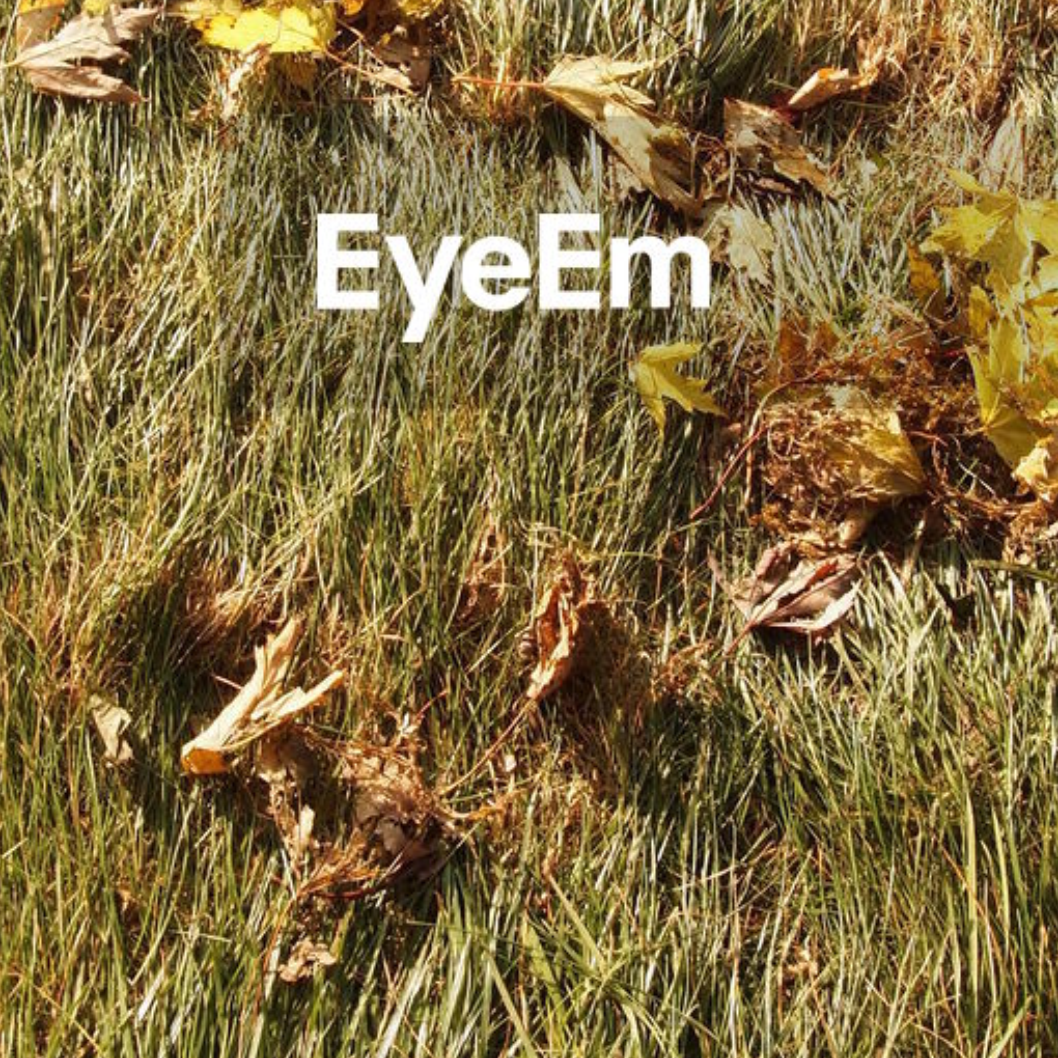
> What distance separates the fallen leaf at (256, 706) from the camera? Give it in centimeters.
The fallen leaf at (256, 706) appears at a camera distance of 99.9 cm.
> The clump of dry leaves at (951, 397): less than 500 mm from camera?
no
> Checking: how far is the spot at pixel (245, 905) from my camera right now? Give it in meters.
Along the camera's viewing axis, the spot at pixel (245, 905) is 0.946 m out.
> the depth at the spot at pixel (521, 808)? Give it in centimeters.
Seen from the camera, the spot at pixel (521, 808) lies at a depth of 98.8 cm.
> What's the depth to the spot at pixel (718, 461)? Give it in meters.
In this image, the depth of the spot at pixel (718, 461) is roughly 1.128 m.
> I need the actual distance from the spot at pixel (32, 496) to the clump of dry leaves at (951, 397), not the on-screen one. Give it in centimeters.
The real-world distance between the spot at pixel (32, 496) and the clump of dry leaves at (951, 397) is approximately 51.4 cm.
